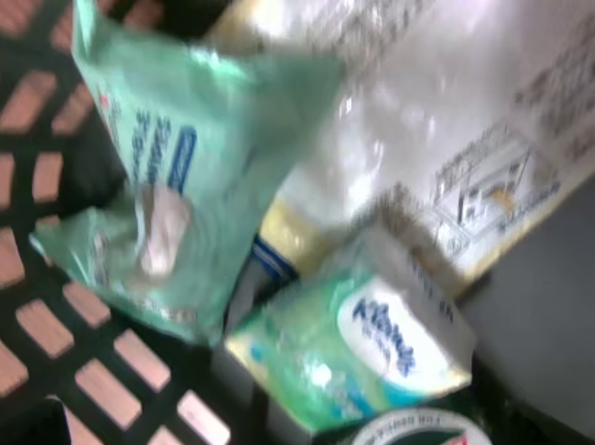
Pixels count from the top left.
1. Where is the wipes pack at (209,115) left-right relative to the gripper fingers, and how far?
17 millimetres to the left
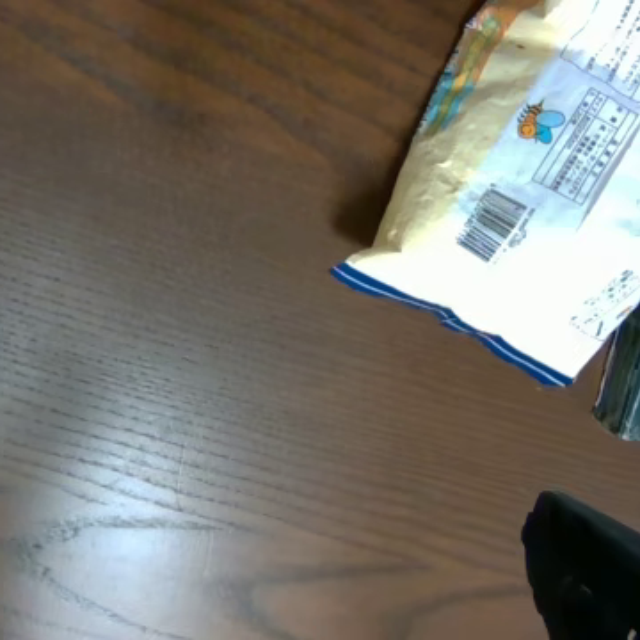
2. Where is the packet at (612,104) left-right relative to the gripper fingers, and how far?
136 millimetres to the right
